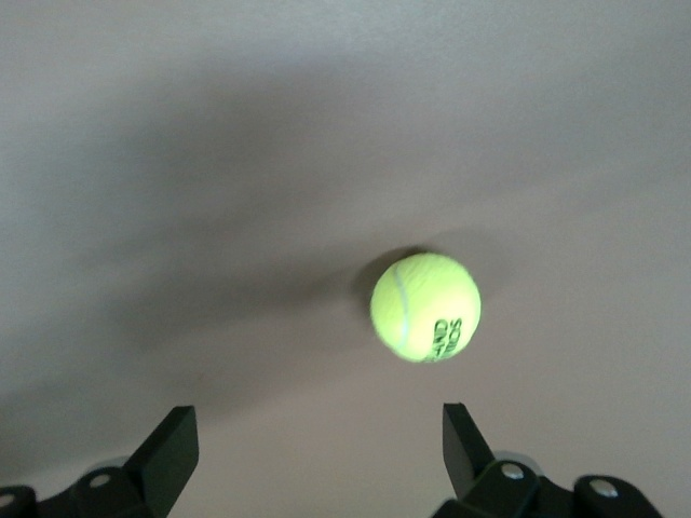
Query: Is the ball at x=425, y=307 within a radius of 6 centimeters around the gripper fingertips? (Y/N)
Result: N
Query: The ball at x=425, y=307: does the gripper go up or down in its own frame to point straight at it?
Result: up
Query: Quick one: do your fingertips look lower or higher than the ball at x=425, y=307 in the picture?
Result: lower
